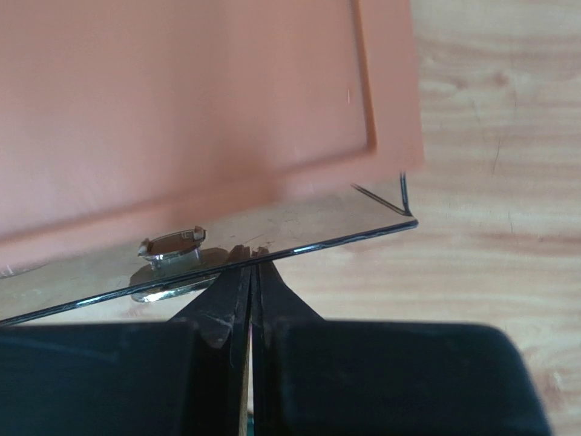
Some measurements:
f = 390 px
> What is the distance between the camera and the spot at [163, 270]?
12.0cm
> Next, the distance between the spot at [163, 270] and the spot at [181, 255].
0.7cm
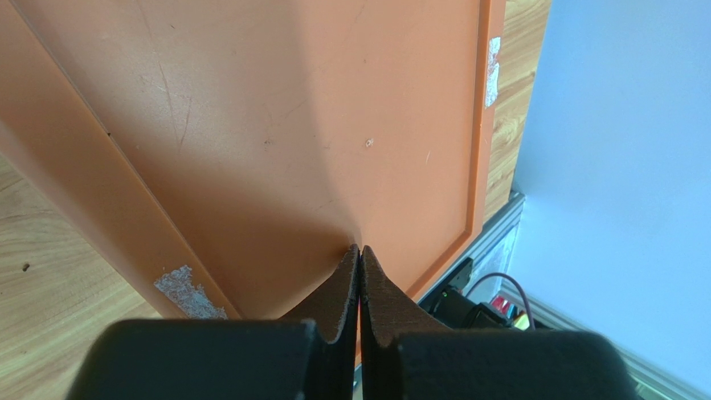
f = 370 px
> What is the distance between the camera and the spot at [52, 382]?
23.3cm
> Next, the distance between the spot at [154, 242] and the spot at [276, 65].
5.2cm
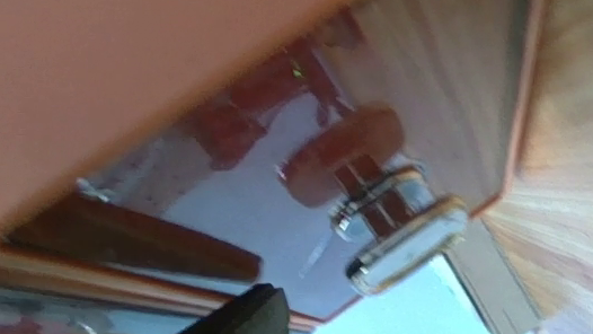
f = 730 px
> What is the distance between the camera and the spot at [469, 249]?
37.1cm
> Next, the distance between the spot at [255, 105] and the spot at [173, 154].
1.1cm
